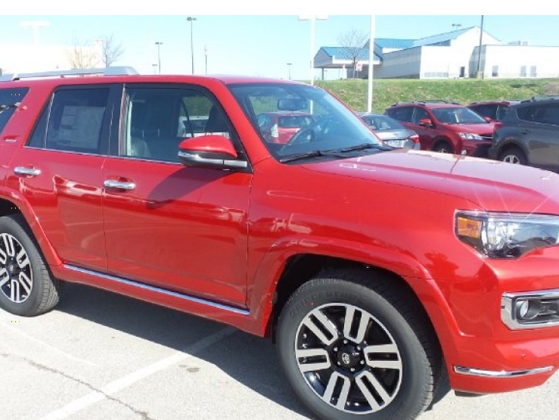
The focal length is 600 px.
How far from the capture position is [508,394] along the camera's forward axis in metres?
3.58

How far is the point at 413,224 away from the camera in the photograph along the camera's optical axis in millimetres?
2813

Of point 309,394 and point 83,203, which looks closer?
point 309,394

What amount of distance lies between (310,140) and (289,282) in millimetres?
931

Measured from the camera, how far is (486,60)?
71.0 m

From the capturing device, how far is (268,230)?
3207 mm

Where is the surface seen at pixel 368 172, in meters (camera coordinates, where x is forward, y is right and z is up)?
(3.18, 0.47, 0.19)

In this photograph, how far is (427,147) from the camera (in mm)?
15056

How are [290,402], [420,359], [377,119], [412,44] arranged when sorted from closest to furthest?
[420,359] < [290,402] < [377,119] < [412,44]

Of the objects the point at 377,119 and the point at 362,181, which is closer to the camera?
the point at 362,181

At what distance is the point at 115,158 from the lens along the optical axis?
400cm

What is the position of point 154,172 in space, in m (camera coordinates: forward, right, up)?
(3.77, -0.79, 0.24)

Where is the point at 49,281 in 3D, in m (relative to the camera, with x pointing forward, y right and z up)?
(4.62, -1.82, -0.57)

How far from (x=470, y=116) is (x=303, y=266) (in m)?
13.0

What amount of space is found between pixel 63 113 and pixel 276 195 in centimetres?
214

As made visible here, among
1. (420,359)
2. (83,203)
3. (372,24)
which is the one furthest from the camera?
(372,24)

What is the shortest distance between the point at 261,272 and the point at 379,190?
0.79 m

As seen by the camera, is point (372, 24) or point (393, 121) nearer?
point (393, 121)

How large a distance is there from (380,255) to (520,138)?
10317mm

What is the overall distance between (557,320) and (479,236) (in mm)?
530

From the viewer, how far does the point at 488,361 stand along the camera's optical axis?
8.99 ft

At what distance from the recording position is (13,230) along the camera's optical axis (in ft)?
15.3

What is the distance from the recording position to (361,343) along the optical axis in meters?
3.07
